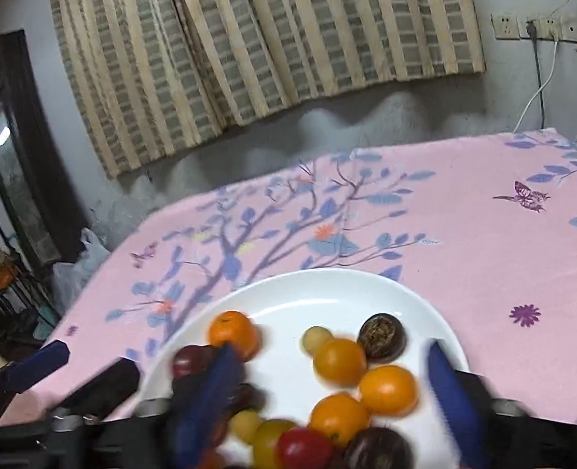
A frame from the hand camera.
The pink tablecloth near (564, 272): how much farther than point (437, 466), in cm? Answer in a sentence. The gap is 7.6 cm.
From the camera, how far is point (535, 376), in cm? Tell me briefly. About 15.1 cm from the camera.
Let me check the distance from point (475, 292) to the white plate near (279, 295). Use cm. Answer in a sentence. The distance is about 18.0 cm.
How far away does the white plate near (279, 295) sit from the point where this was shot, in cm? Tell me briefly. Somewhere near 30.1 cm.
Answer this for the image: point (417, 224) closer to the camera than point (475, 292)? no
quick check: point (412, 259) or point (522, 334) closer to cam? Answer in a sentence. Pretty sure it's point (522, 334).
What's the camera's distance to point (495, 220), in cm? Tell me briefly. Roughly 30.3 cm.
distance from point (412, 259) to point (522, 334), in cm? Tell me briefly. Roughly 13.8 cm.
